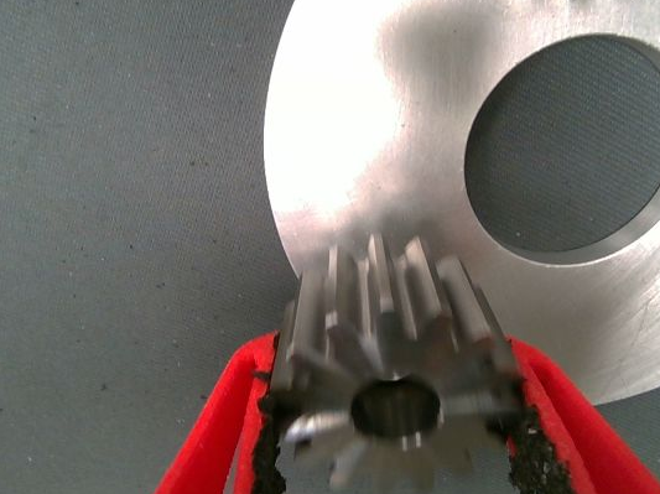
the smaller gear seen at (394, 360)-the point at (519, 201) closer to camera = smaller gear seen at (394, 360)
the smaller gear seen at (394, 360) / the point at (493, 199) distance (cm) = 5.7
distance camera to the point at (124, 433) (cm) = 14.4
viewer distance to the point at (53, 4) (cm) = 10.1
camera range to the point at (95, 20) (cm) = 10.2
